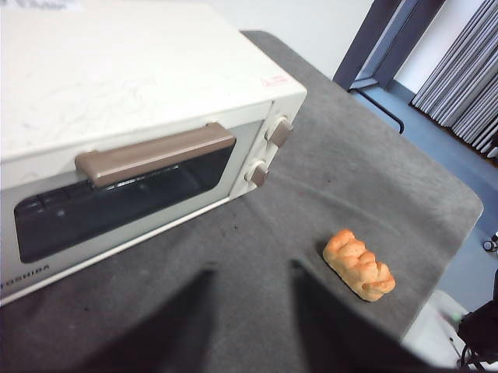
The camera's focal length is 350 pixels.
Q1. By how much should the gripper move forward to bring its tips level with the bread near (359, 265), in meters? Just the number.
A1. 0.319

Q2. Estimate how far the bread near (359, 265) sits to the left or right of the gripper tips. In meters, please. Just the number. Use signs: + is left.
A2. -0.144

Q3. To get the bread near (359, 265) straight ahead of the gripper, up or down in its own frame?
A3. down

